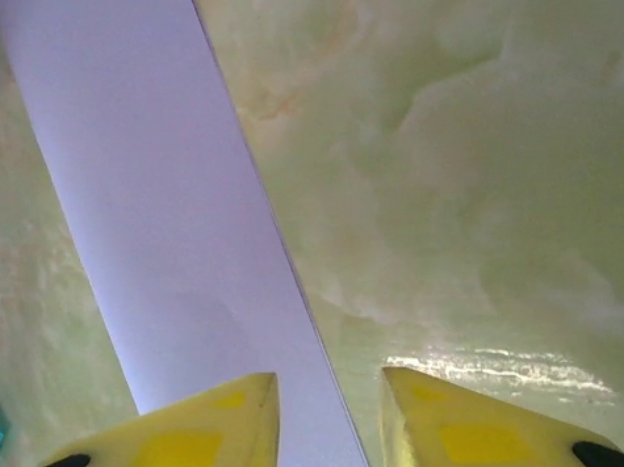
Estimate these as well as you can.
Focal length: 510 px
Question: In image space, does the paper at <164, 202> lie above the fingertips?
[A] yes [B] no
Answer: A

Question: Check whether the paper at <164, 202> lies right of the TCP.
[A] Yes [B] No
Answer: B

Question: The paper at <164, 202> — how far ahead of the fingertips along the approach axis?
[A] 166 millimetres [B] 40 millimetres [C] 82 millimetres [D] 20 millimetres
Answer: C

